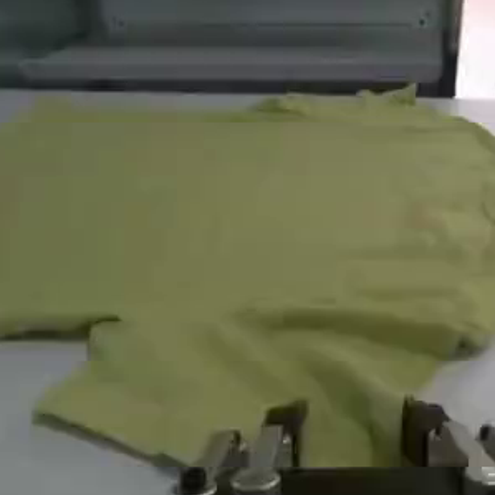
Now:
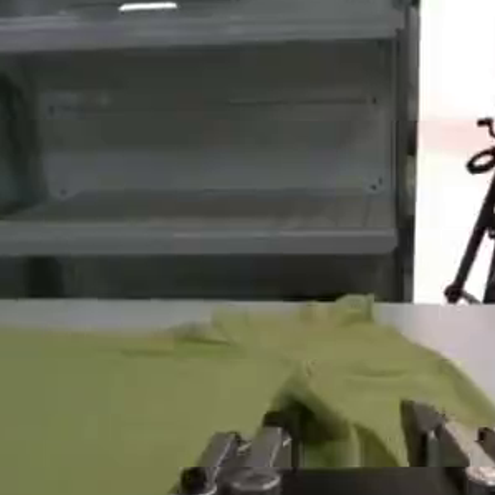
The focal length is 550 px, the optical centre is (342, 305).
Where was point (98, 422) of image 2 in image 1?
[208, 157]
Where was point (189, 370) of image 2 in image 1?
[269, 132]
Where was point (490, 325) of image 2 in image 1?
out of view
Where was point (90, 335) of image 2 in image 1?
[185, 113]
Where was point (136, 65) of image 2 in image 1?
out of view
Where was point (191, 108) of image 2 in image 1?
out of view
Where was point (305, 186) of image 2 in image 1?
[354, 20]
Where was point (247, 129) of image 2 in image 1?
out of view
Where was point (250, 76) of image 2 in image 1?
out of view
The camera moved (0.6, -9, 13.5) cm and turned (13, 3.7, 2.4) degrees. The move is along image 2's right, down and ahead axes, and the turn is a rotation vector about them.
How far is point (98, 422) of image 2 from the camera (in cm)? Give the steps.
In image 1: (208, 157)
Lens distortion: small
Without the rotation = (208, 157) rotated by (-13, -3.7, -2.4) degrees = (171, 290)
Parallax in y = 290 − 422 = -132 px
Pixels from centre = 290 − 305 = -15 px
Depth = (focal length × move down − pixels from centre × move ahead) / parallax = (550 × (-9) − (-15) × 13.5) / (-132) = (-4950 − (-202.5)) / (-132) = -4747.5 / (-132) = 36.0 cm
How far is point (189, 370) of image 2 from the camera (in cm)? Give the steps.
In image 1: (269, 132)
Lens distortion: small
Without the rotation = (269, 132) rotated by (-13, -3.7, -2.4) degrees = (232, 265)
Parallax in y = 265 − 370 = -105 px
Pixels from centre = 265 − 305 = -40 px
Depth = (focal length × move down − pixels from centre × move ahead) / parallax = (550 × (-9) − (-40) × 13.5) / (-105) = (-4950 − (-540)) / (-105) = -4410 / (-105) = 42.0 cm
